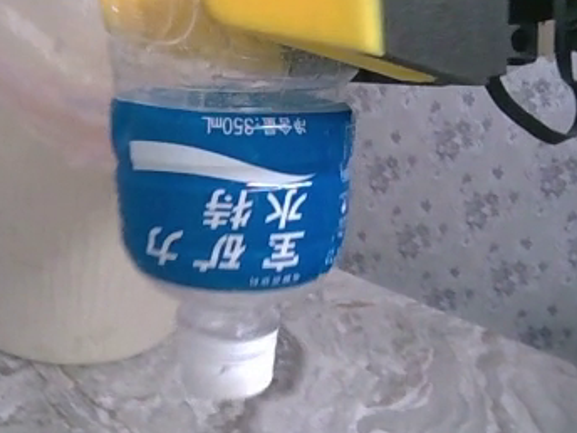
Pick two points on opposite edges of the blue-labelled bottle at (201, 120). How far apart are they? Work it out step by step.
True span ~ 6.1 cm
Edges: (113, 122), (351, 119)
Apparent span = sqrt((351 - 113)**2 + (122 - 119)**2) = 238 px
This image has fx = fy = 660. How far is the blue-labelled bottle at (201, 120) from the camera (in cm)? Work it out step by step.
Distance from the camera = focal length * true span / apparent span = 660 * 6.1 / 238 = 16.9 cm
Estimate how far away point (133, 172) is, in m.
0.168
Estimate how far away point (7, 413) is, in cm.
48.1
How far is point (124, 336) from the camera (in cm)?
53.4
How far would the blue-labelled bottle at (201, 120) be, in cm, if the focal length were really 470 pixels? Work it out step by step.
Distance from the camera = focal length * true span / apparent span = 470 * 6.1 / 238 = 12.0 cm
